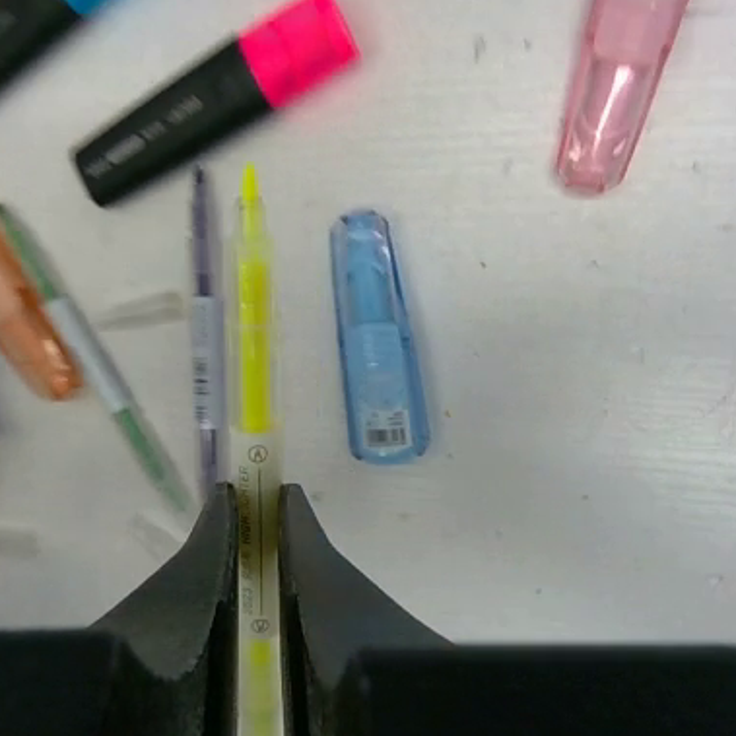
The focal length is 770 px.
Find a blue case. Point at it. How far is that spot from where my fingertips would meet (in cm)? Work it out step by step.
Where the fingertips would meet: pixel (262, 490), depth ≈ 14.9 cm
Blue case: pixel (385, 404), depth ≈ 25.6 cm
Ahead = object depth - fingertip depth = 25.6 - 14.9 = 10.7 cm
Right of the fingertips ≈ 4.0 cm
Down from the fingertips ≈ -1.6 cm
Total distance = √(ahead² + right² + down²) = √(10.7² + 4.0² + (-1.6)²) = 11.5 cm
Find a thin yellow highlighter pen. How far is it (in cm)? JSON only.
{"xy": [251, 307], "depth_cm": 13.1}
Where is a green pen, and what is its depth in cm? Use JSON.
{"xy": [101, 375], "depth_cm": 28.9}
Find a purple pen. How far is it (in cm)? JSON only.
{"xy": [204, 319], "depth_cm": 27.5}
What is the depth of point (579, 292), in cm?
24.6
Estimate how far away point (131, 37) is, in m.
0.268
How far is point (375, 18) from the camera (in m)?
0.246
